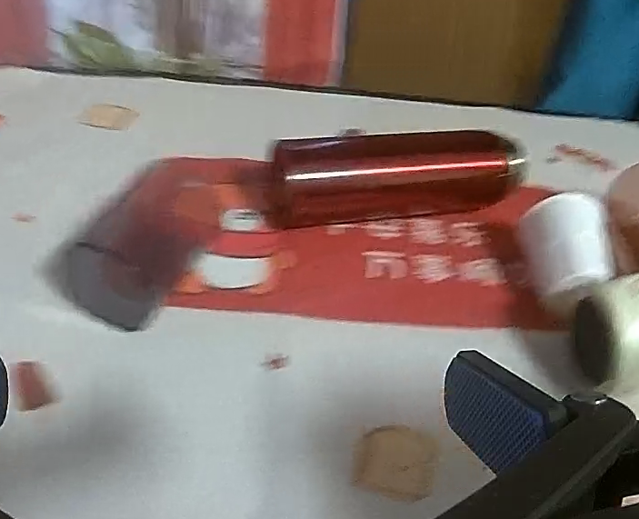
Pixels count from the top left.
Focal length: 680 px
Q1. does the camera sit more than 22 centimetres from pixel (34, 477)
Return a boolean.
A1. True

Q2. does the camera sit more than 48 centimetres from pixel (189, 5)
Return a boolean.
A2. True

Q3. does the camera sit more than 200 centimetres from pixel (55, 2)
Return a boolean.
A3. False

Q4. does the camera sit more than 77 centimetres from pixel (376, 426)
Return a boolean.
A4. False

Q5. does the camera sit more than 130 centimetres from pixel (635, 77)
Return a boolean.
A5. False

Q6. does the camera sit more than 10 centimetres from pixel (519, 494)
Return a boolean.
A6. False

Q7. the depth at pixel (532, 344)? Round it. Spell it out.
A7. Forty-three centimetres.

